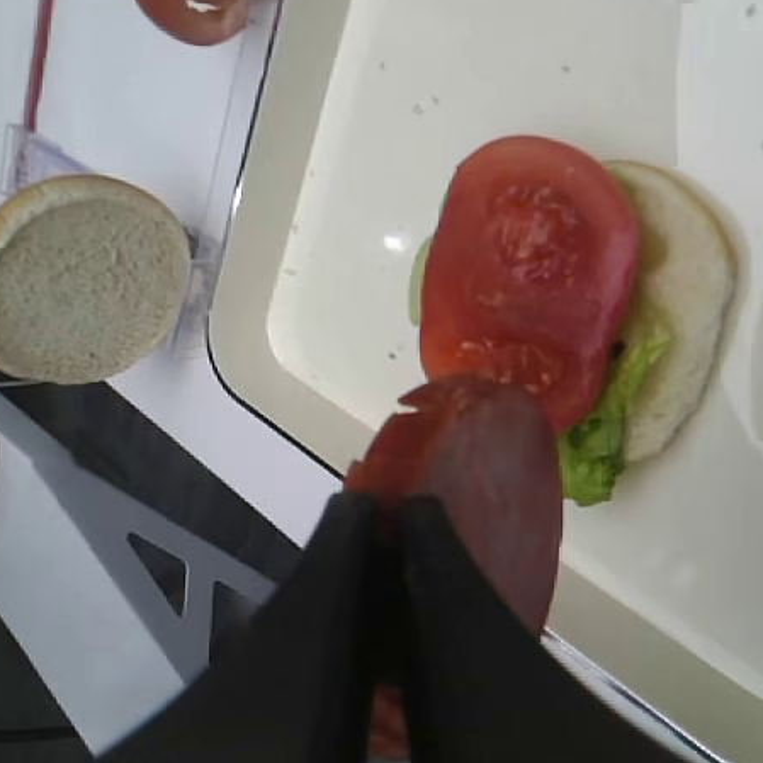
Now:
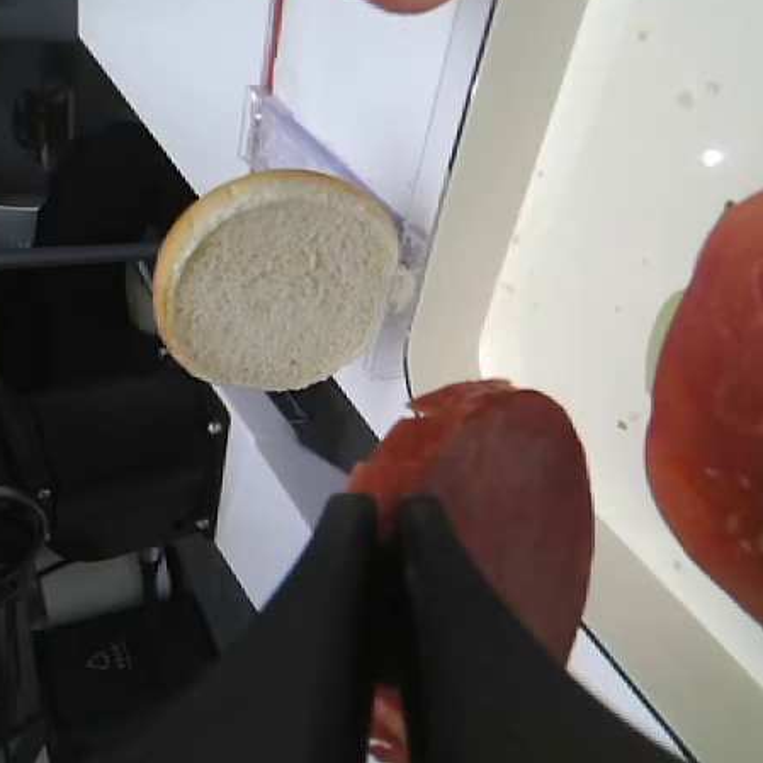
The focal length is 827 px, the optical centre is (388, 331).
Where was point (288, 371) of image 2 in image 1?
[87, 363]
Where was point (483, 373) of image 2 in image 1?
[272, 347]
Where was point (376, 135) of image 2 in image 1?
[154, 158]
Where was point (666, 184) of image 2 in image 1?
[410, 170]
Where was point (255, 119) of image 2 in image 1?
[18, 154]
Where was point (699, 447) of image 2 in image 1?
[457, 329]
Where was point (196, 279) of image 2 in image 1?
[6, 271]
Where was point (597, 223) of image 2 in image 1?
[360, 205]
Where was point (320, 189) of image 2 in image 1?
[121, 191]
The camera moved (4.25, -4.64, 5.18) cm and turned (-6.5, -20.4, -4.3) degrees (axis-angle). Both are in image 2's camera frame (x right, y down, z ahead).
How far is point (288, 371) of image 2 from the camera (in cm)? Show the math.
In image 1: (87, 363)
Lens distortion: small
With the camera's turn undone = (87, 363) rotated by (6.5, 20.4, 4.3) degrees = (395, 258)
Shift in y = 258 - 371 = -113 px
Pixels from centre = 258 - 331 = -73 px
Depth = (focal length * move down - pixels from centre * move ahead) / shift = (827 * (-4.64) - (-73) * 5.18) / (-113) = (-3837.28 - (-378.14)) / (-113) = -3459.14 / (-113) = 30.6 cm
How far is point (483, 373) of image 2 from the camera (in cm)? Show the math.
In image 1: (272, 347)
Lens distortion: small
With the camera's turn undone = (272, 347) rotated by (6.5, 20.4, 4.3) degrees = (573, 254)
Shift in y = 254 - 373 = -119 px
Pixels from centre = 254 - 331 = -77 px
Depth = (focal length * move down - pixels from centre * move ahead) / shift = (827 * (-4.64) - (-77) * 5.18) / (-119) = (-3837.28 - (-398.86)) / (-119) = -3438.42 / (-119) = 28.9 cm
